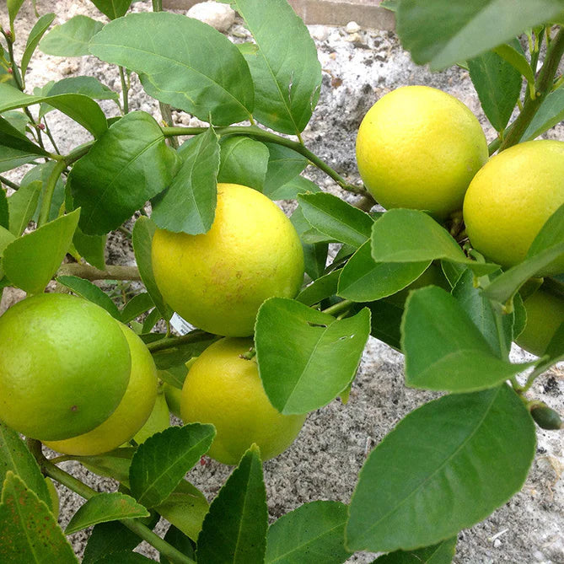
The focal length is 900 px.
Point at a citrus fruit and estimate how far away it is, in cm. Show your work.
Position in the image: (229, 263)
Endpoints: (170, 305), (288, 219)
Size in the image = √((288 - 170)² + (305 - 219)²) = 146 px
Real size ≈ 7.3 cm
Distance = focal length × real size / size in the image = 900 × 7.3 / 146 = 45.0 cm
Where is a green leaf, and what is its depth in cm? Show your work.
Position in the image: (441, 470)
Endpoints: (346, 541), (525, 408)
Size in the image = √((525 - 346)² + (541 - 408)²) = 223 px
Real size ≈ 9.0 cm
Distance = focal length × real size / size in the image = 900 × 9.0 / 223 = 36.3 cm
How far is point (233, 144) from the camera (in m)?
0.497
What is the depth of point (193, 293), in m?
0.449
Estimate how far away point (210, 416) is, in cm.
48.3
